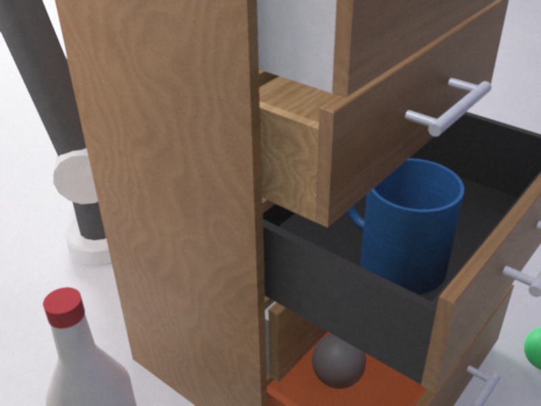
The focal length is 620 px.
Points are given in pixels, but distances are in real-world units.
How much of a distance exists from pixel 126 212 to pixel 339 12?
35.0 cm

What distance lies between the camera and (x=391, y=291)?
0.47 m

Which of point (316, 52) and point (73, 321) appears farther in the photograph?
point (73, 321)

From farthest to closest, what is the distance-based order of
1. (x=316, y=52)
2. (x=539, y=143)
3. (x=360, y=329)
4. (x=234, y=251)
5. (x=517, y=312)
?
1. (x=517, y=312)
2. (x=539, y=143)
3. (x=234, y=251)
4. (x=360, y=329)
5. (x=316, y=52)

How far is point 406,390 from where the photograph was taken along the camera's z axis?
767 millimetres

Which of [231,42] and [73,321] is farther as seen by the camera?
[73,321]

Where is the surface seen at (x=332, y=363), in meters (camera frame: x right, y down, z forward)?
(0.073, 0.190, 0.733)

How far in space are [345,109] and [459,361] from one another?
0.38m

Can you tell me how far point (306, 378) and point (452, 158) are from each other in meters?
0.33

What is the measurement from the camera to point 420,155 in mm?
761

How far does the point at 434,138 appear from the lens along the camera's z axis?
736 mm

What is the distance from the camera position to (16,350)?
0.84 meters

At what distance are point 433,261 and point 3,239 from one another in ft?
2.50

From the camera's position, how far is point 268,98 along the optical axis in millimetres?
659

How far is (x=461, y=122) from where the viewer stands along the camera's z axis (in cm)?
70.3

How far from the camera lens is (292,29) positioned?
16.29 inches

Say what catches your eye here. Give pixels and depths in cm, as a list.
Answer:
- ball (337, 363): 73.2 cm
- mug (410, 233): 53.7 cm

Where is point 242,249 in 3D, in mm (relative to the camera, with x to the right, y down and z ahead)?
(-25, 40, 542)
